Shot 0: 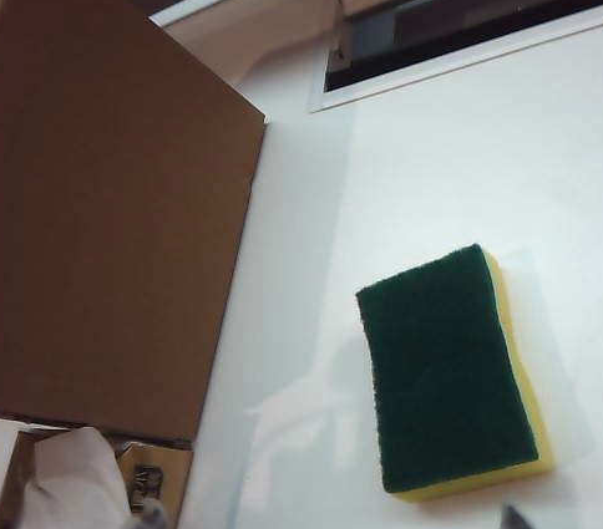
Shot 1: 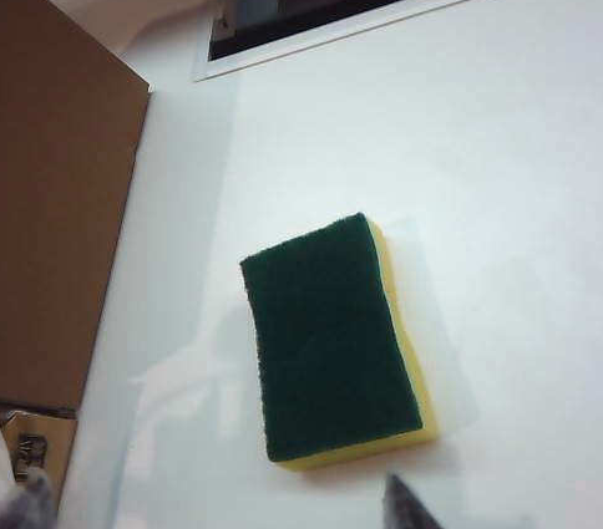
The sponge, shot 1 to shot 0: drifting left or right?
Right.
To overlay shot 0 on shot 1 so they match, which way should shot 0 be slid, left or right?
Left.
